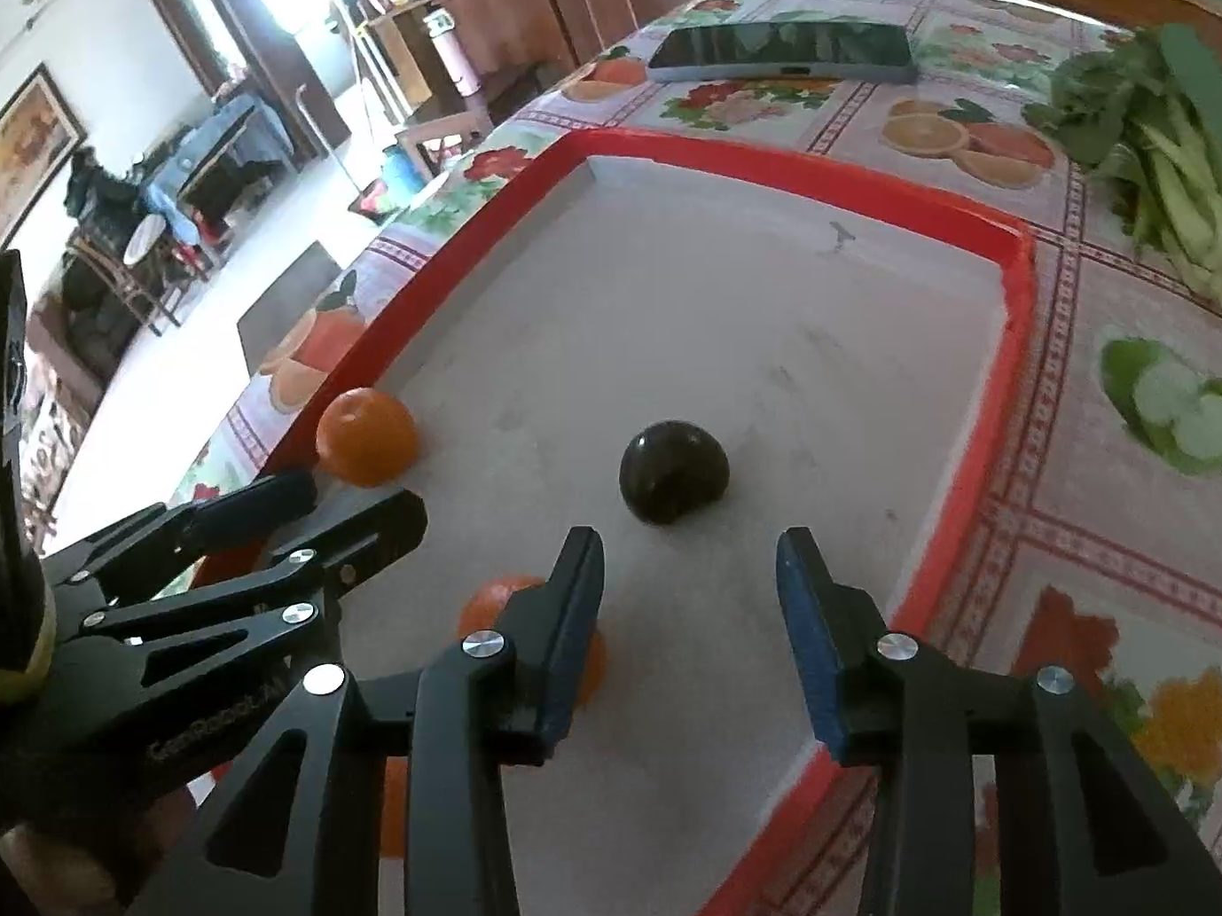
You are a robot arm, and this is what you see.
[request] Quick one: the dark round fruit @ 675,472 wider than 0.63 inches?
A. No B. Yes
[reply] B.
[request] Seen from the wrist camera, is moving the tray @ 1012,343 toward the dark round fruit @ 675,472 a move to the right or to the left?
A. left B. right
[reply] A.
